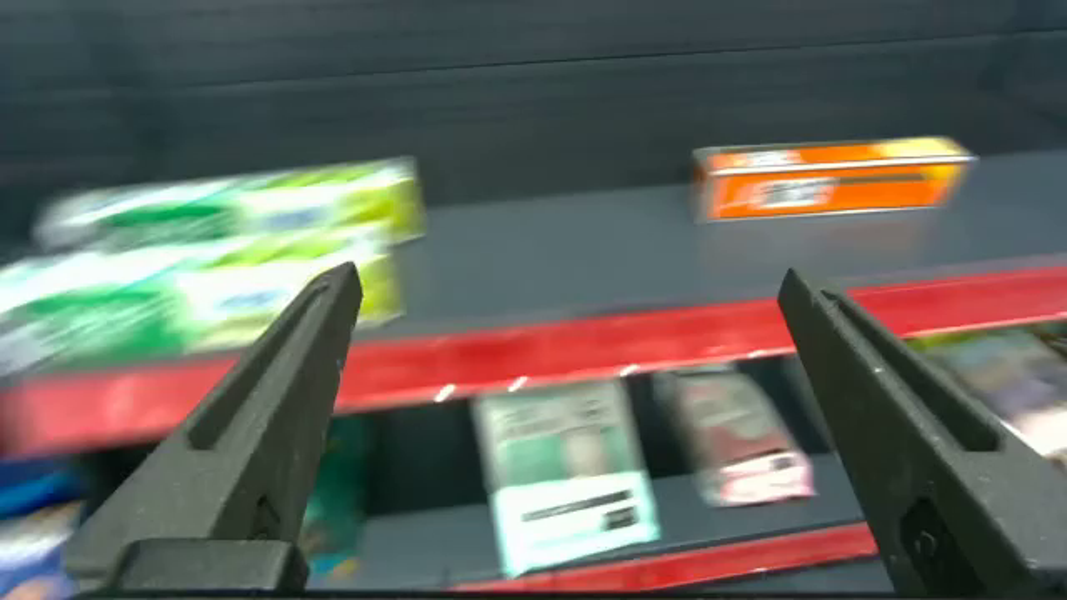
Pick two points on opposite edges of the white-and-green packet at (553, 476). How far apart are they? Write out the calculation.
Actual size ≈ 18.5 cm
Edges: (489, 488), (642, 461)
Apparent size = √((642 - 489)² + (488 - 461)²) = 155 px
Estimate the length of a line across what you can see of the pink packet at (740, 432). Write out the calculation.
Actual size ≈ 13.5 cm
Edges: (688, 455), (779, 416)
Apparent size = √((779 - 688)² + (455 - 416)²) = 99 px
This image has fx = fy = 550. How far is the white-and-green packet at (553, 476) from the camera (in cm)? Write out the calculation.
Distance = focal length × actual size / apparent size = 550 × 18.5 / 155 = 65.6 cm
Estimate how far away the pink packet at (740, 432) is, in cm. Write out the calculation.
Distance = focal length × actual size / apparent size = 550 × 13.5 / 99 = 75.0 cm
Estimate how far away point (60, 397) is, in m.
0.348
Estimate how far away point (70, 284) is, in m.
0.330
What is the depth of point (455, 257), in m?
0.409
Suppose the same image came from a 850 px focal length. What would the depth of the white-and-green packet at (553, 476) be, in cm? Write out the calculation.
Distance = focal length × actual size / apparent size = 850 × 18.5 / 155 = 101.5 cm
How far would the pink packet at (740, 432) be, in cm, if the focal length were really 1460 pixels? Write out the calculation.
Distance = focal length × actual size / apparent size = 1460 × 13.5 / 99 = 199.1 cm
